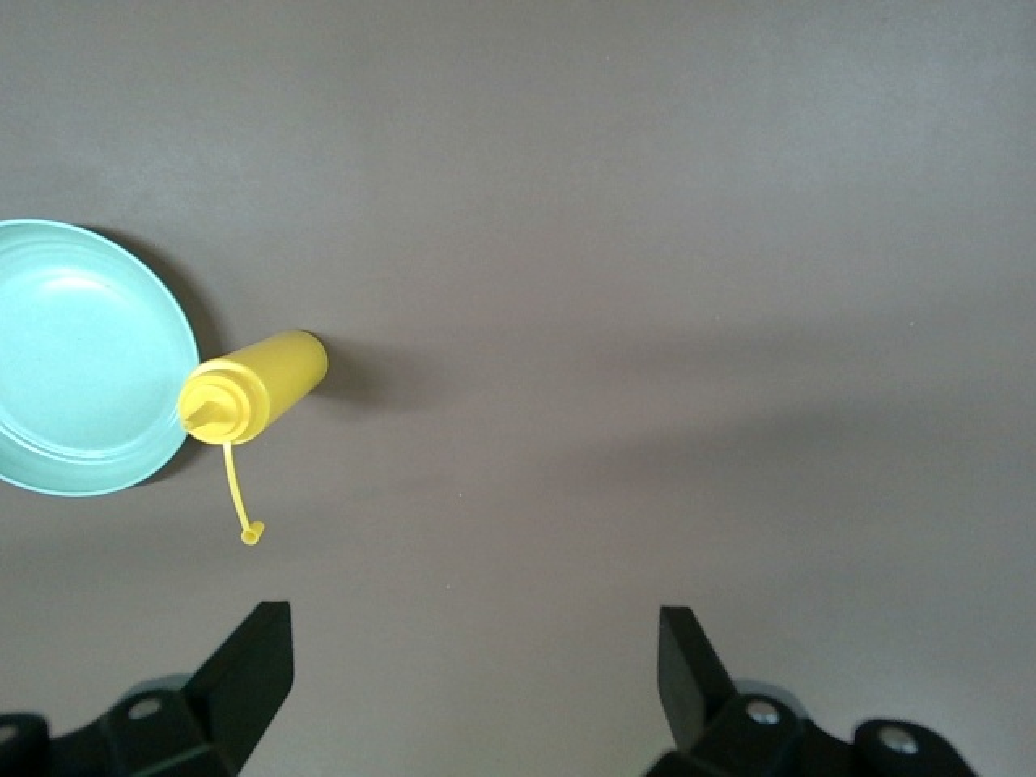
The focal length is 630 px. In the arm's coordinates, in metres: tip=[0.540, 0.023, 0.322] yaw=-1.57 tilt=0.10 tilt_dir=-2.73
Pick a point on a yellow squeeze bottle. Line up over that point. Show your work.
Yellow squeeze bottle: at (238, 392)
Going straight down, the gripper lands at: (486, 383)
Offset right in the picture: about -0.126 m
Offset up in the picture: about 0.027 m
Picture right, in the arm's axes = (cos(yaw), sin(yaw)) = (cos(-1.57), sin(-1.57)) = (0.001, -1.000)
Picture up, in the arm's axes = (-sin(yaw), cos(yaw)) = (1.000, 0.001)
Move = offset right * picture right + offset up * picture up = -0.126 * (0.001, -1.000) + 0.027 * (1.000, 0.001) = (0.027, 0.126) m
Goal = tip + move = (0.540, 0.023) + (0.027, 0.126) = (0.567, 0.149) m
Distance to move = sqrt(0.027^2 + 0.126^2) = 0.129 m
Lined up to begin with (within 0.02 m)? 0.129 >= 0.02, so no
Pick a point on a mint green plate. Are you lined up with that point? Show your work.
Mint green plate: at (99, 352)
Going straight down, the gripper lands at: (486, 383)
Offset right in the picture: about -0.284 m
Offset up in the picture: about 0.031 m
Picture right, in the arm's axes = (cos(yaw), sin(yaw)) = (cos(-1.57), sin(-1.57)) = (0.001, -1.000)
Picture up, in the arm's axes = (-sin(yaw), cos(yaw)) = (1.000, 0.001)
Move = offset right * picture right + offset up * picture up = -0.284 * (0.001, -1.000) + 0.031 * (1.000, 0.001) = (0.031, 0.284) m
Goal = tip + move = (0.540, 0.023) + (0.031, 0.284) = (0.571, 0.307) m
Distance to move = sqrt(0.031^2 + 0.284^2) = 0.286 m
Lined up (within 0.02 m)? 0.286 >= 0.02, so no
